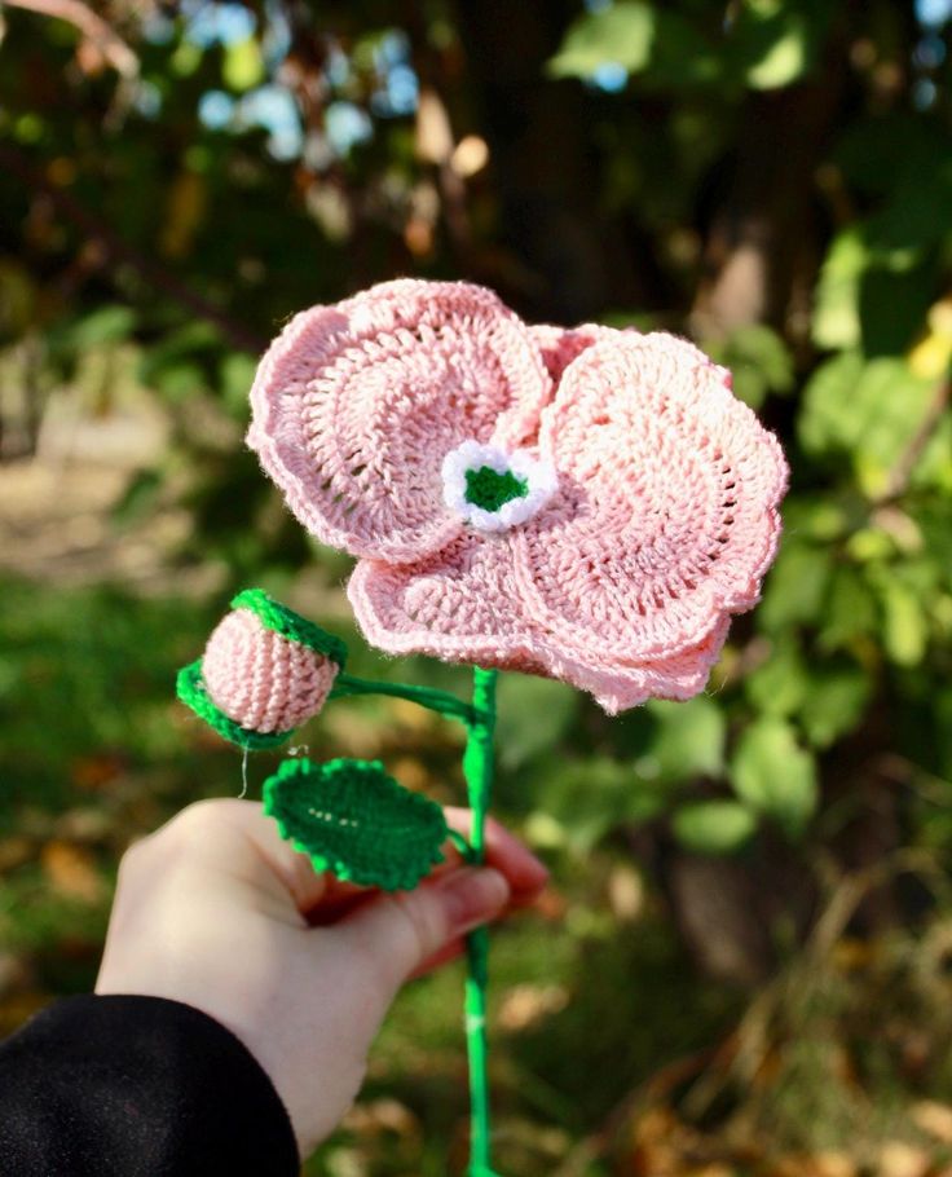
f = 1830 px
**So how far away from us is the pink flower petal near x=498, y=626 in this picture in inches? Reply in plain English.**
20 inches.

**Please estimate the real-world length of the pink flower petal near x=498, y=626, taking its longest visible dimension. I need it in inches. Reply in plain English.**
Best guess, 4 inches.

